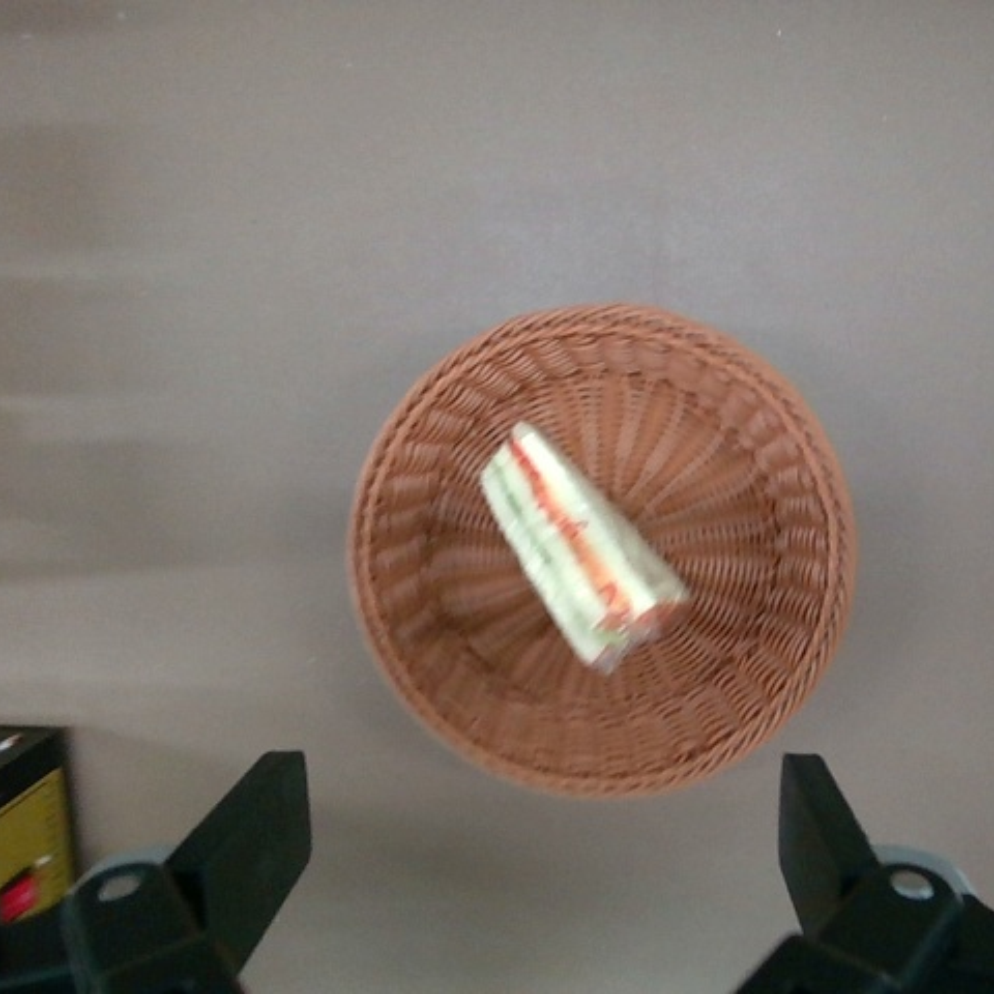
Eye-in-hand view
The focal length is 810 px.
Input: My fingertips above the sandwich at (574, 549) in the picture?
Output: No.
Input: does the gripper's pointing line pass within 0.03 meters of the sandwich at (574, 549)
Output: Yes.
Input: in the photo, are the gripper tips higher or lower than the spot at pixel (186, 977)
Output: Higher.
